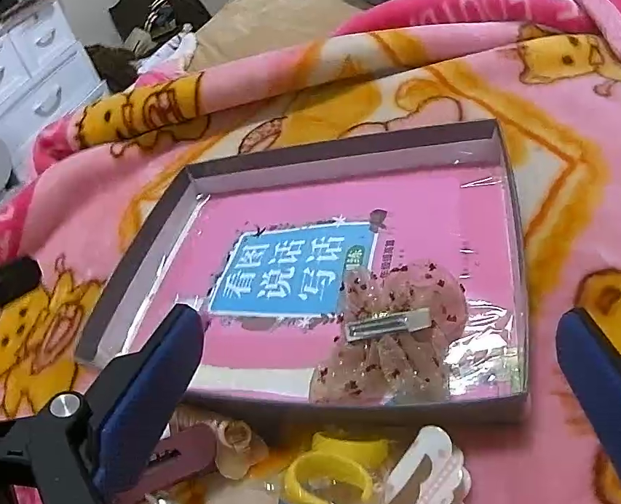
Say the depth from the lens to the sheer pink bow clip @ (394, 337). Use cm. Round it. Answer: 23
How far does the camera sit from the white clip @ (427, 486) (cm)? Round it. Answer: 18
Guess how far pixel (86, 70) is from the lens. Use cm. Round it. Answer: 144
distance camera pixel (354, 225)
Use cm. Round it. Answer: 34
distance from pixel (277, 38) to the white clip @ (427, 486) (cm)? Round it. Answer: 81
